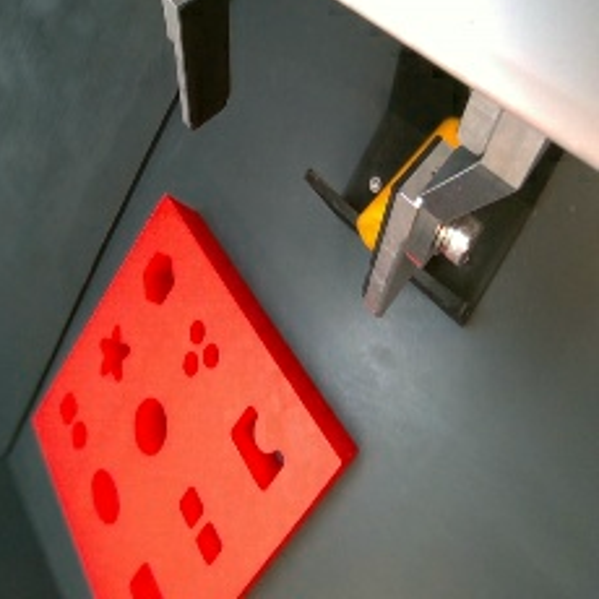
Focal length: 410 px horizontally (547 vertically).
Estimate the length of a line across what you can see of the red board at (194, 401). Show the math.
Actual size ~ 24.6 cm
Edge pixels: (58, 494), (282, 342)
Size in the image = sqrt((282 - 58)**2 + (494 - 342)**2) = 271 px
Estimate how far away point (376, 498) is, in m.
0.30
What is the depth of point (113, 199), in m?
0.45
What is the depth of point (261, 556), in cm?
28.8
